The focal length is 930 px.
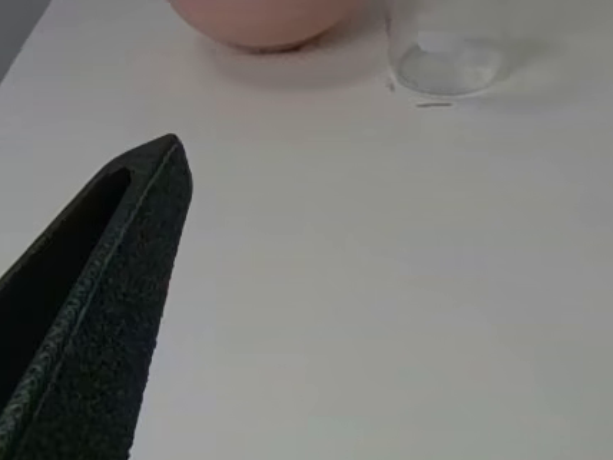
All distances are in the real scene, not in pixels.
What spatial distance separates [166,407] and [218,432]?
0.027m

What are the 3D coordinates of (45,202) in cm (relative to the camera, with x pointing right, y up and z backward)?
(-13.4, 1.5, -52.3)

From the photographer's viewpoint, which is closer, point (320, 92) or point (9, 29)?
point (320, 92)

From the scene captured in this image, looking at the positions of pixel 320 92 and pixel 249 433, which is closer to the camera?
pixel 249 433

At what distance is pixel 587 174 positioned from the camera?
0.465 metres

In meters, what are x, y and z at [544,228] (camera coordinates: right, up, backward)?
(0.116, 0.000, -0.439)

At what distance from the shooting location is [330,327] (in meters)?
0.418

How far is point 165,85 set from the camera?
595 mm

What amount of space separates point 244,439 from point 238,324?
63 millimetres

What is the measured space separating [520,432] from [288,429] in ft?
0.303

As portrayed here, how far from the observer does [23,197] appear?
1.742 ft

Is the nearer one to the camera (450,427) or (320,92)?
(450,427)

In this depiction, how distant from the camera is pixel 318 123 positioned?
53.8 centimetres

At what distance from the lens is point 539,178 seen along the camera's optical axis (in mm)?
468

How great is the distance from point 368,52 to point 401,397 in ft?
0.905

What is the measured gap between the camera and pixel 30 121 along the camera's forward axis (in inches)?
23.18

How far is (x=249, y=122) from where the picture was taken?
54.9 centimetres

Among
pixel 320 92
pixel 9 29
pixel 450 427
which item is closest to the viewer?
pixel 450 427

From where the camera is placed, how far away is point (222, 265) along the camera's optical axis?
1.513 ft

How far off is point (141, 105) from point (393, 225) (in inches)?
7.84

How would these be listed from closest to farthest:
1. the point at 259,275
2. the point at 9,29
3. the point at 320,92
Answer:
the point at 259,275 < the point at 320,92 < the point at 9,29

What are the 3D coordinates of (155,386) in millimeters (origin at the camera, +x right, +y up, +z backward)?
(-61, -65, -410)

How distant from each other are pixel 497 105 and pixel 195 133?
6.87 inches
